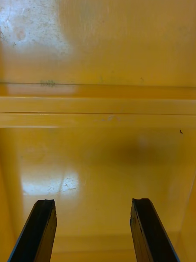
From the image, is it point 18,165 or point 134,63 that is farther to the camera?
point 18,165

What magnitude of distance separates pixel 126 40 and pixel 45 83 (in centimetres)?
11.1

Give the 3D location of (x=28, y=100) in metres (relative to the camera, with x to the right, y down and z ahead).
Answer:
(-0.063, -0.028, 0.153)

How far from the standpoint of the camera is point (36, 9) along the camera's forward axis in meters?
0.180

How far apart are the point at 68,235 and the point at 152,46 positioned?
0.328 metres

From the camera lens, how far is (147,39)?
200 millimetres

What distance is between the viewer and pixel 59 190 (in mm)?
271

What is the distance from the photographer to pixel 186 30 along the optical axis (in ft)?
0.655

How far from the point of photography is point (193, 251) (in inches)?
11.66

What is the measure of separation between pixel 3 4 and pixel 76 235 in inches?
14.01

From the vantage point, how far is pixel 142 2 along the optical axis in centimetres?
18.5

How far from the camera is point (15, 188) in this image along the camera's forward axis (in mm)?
265

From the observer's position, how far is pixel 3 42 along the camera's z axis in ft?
0.623

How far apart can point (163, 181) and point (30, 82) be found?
24.7cm

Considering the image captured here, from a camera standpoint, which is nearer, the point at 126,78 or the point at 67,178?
the point at 126,78

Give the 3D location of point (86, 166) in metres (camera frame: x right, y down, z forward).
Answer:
(-0.018, 0.054, 0.259)

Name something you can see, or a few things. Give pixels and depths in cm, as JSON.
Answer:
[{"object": "orange-looking bin floor", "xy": [99, 163], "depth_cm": 25.8}]

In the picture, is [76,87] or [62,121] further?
[76,87]
